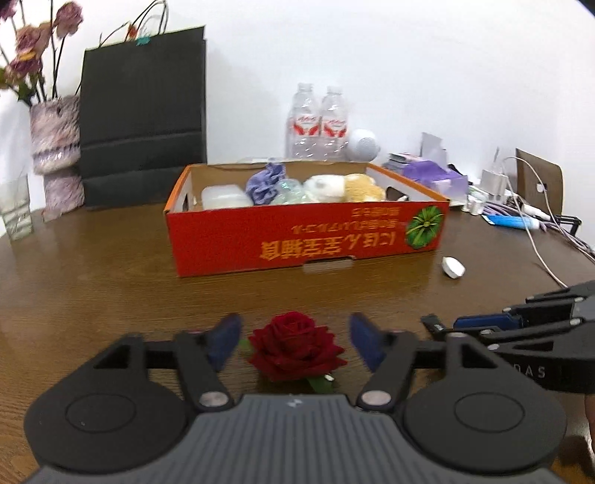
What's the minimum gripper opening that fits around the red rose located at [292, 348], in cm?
approximately 4.4cm
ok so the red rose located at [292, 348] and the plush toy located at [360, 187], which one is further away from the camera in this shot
the plush toy
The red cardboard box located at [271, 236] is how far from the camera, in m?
approximately 0.261m
